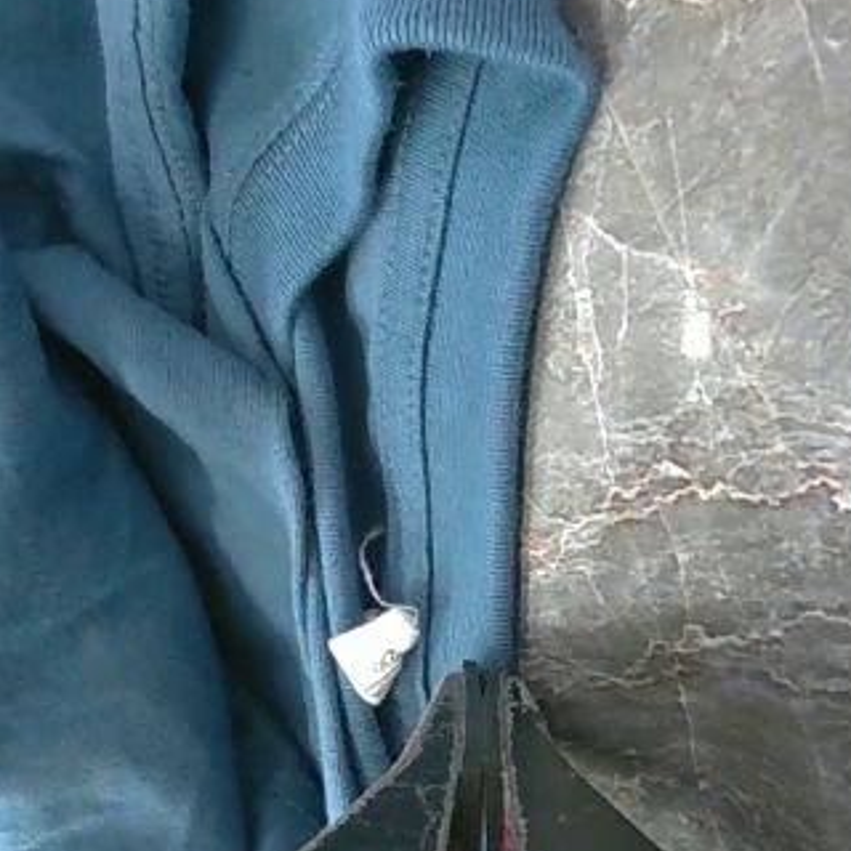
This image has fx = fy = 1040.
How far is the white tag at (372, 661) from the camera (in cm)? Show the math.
Physical size ≈ 1.2 cm
Edges: (347, 675), (419, 636)
Size in pixels = √((419 - 347)² + (675 - 636)²) = 82 px
Distance = focal length · physical size / size in pixels = 1040 · 1.2 / 82 = 15.2 cm
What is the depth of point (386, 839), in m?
0.088
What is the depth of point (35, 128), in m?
0.158
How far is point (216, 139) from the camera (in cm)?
15.1
